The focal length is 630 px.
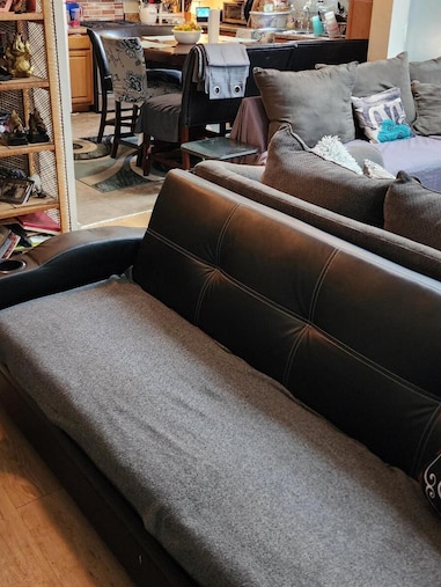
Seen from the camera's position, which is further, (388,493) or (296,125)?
(296,125)

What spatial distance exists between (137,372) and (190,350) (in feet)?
0.59

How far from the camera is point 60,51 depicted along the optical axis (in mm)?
3014

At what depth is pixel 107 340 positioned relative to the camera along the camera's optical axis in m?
1.84

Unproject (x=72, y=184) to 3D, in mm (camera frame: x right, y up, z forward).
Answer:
(-790, 581, 3318)

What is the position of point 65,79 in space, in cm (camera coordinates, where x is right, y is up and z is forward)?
(-79, 109, 310)

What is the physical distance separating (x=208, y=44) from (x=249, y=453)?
324 cm

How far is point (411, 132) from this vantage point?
166 inches

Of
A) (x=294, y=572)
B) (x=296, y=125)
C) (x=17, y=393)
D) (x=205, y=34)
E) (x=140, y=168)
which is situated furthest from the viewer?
(x=205, y=34)

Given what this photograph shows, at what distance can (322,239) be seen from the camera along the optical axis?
5.44 feet

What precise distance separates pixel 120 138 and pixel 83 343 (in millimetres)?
4114

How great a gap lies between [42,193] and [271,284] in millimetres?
1839

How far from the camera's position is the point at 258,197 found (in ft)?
6.46

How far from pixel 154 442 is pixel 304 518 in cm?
38

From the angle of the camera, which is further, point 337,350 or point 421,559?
point 337,350

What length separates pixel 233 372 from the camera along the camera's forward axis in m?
1.73

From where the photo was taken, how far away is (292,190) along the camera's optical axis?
199cm

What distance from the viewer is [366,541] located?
1.24m

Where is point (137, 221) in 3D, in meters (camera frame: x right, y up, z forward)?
(-0.51, 0.44, 3.82)

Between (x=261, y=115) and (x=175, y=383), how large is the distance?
2508 millimetres

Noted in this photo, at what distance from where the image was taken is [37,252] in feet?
7.04

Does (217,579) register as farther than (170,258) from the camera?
No

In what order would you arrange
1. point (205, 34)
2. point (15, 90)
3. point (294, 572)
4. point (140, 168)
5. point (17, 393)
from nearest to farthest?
point (294, 572) < point (17, 393) < point (15, 90) < point (140, 168) < point (205, 34)
